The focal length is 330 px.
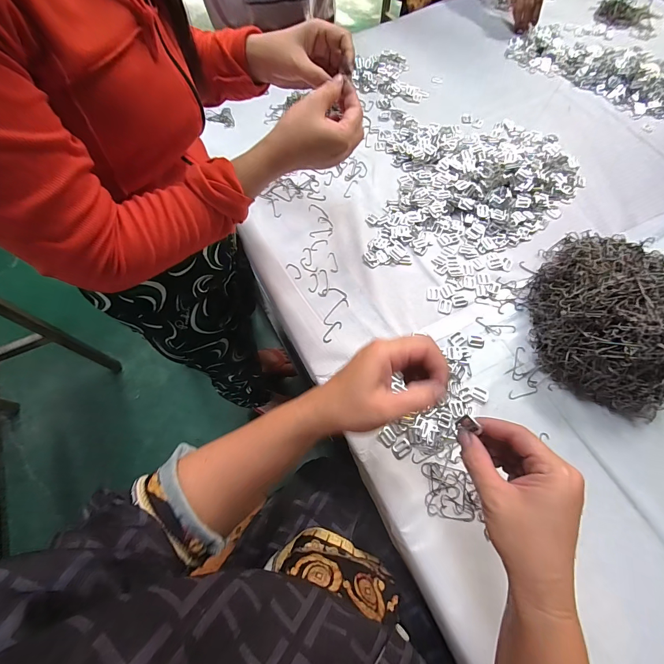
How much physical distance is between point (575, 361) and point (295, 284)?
39.0 centimetres

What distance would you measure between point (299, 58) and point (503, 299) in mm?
418

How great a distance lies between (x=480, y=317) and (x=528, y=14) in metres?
0.774

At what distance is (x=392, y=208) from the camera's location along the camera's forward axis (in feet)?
1.878

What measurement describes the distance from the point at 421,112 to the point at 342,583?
2.620 ft

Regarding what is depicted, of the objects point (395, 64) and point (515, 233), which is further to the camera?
point (395, 64)

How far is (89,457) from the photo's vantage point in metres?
1.216

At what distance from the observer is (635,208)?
57.6 centimetres

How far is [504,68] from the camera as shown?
0.735 meters

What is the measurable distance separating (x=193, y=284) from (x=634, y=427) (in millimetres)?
622

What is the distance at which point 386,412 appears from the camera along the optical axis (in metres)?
0.247

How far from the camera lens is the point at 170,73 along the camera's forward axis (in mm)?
322

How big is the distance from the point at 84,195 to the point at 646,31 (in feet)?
3.974

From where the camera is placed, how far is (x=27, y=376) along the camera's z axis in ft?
3.904

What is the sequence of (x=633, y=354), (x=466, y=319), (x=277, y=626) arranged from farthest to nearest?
1. (x=466, y=319)
2. (x=633, y=354)
3. (x=277, y=626)

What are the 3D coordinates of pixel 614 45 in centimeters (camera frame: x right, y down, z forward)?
(64.2, -65.2, 76.0)

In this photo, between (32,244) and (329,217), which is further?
(329,217)

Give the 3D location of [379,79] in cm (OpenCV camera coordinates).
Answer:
(10.1, -54.0, 71.6)

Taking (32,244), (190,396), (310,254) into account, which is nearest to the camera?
(32,244)

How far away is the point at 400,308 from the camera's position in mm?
502

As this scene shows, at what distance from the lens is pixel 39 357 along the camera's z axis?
47.61 inches

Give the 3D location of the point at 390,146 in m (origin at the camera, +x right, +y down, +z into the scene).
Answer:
(0.112, -0.354, 0.636)

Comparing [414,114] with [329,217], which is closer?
[329,217]
